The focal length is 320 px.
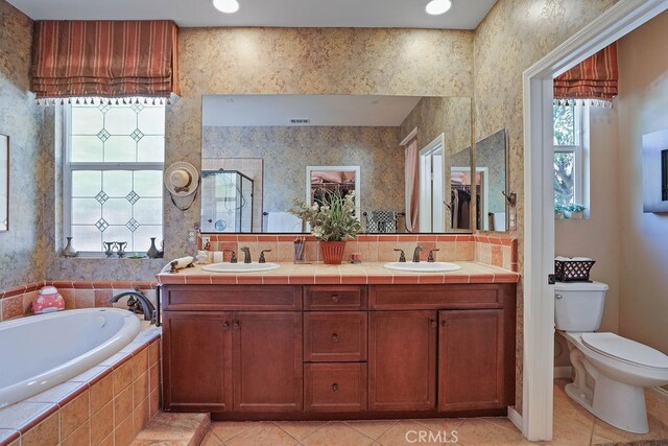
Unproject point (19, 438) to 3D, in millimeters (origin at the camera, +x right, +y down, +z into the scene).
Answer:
(-998, 682, 1021)

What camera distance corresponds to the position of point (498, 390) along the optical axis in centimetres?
189

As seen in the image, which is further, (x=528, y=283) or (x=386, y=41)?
(x=386, y=41)

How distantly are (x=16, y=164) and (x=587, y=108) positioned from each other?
4.06 metres

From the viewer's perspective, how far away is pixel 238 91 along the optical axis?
2367mm

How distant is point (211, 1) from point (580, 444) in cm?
339

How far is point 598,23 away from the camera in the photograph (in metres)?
1.32

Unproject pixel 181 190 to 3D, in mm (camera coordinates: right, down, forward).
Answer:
(-1122, -238, 2363)

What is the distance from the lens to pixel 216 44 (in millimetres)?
2365

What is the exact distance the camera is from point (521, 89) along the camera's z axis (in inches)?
71.9

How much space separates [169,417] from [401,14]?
2.91 metres

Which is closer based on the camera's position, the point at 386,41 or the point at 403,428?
the point at 403,428

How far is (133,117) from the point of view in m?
2.52

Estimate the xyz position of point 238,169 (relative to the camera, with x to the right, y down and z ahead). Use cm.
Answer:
(-71, -40, 239)

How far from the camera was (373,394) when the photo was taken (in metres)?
1.85

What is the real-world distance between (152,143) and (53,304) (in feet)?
4.35

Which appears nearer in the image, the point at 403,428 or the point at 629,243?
the point at 403,428

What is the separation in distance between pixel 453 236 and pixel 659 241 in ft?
4.34

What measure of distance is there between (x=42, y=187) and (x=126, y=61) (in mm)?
1109

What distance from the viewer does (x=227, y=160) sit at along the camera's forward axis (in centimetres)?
238

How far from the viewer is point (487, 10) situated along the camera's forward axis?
2174 millimetres
